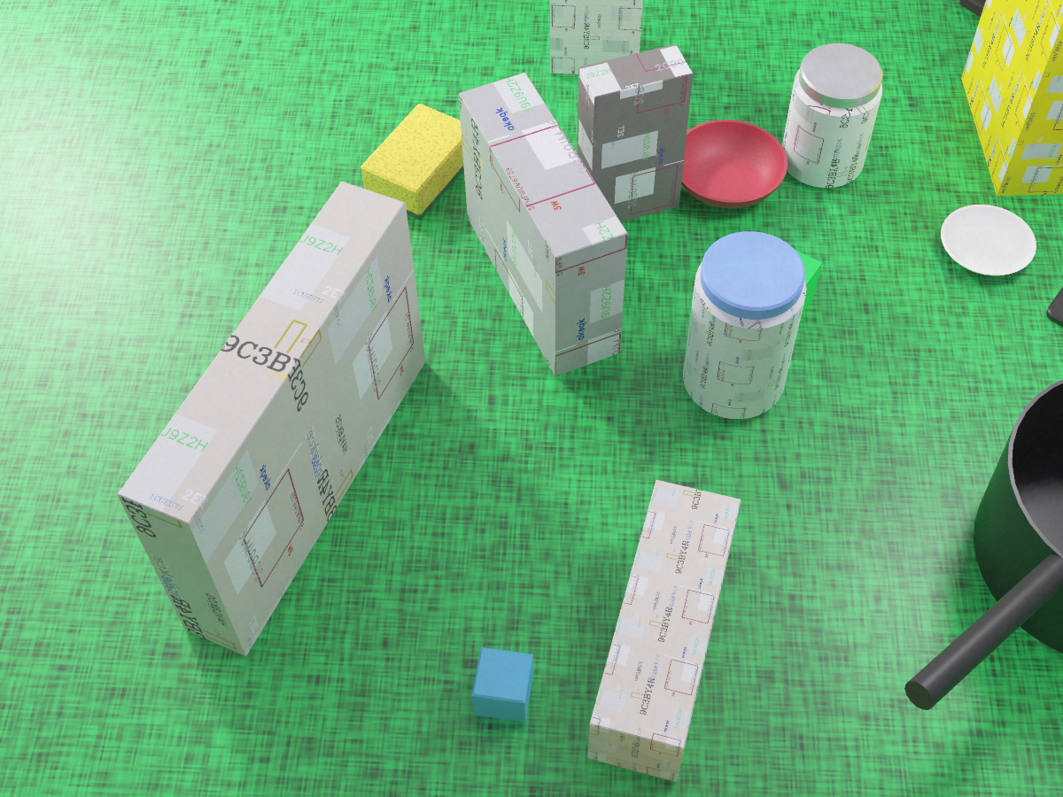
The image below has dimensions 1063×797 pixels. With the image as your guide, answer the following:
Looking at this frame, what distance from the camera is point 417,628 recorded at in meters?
1.083

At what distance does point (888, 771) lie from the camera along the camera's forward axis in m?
1.013

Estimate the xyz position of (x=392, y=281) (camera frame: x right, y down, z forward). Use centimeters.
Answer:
(-10.9, -9.2, 109.2)

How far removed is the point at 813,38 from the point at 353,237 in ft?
2.155

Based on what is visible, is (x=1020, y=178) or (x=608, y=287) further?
(x=1020, y=178)

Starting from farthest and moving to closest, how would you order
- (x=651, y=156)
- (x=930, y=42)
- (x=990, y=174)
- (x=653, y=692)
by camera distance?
(x=930, y=42)
(x=990, y=174)
(x=651, y=156)
(x=653, y=692)

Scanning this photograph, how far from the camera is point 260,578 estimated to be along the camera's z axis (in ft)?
3.432

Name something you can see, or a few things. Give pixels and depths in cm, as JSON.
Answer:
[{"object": "box", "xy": [635, 128], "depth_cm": 122.4}]

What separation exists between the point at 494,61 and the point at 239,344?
0.586m

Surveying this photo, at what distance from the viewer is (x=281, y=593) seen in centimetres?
109.5

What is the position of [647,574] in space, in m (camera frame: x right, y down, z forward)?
(0.086, 0.130, 1.031)

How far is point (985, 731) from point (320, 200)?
2.501 ft

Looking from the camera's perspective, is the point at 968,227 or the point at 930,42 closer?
the point at 968,227

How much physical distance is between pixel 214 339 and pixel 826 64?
60.9 centimetres

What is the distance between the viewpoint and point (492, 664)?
1.023 metres

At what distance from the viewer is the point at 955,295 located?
1265mm

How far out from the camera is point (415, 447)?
1.179 metres

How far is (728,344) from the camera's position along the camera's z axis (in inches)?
43.42
